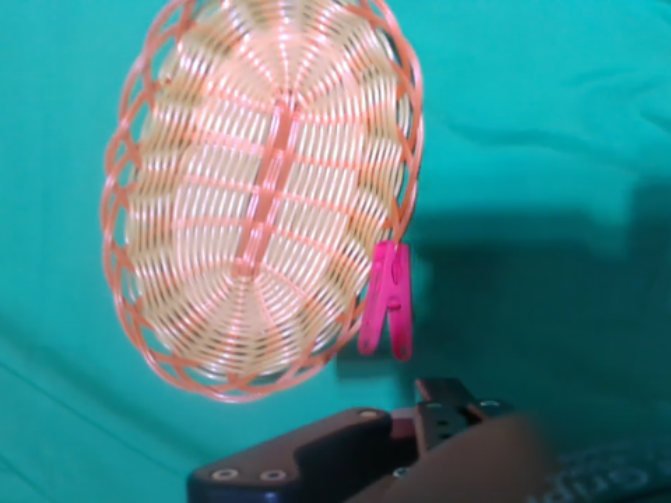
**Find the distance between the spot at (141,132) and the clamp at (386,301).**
15.0 cm

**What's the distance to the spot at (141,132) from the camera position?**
32.1 cm

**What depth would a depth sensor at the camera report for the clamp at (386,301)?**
30.2 cm

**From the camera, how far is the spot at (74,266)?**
36.3 cm

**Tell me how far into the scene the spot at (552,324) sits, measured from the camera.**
34.7 cm

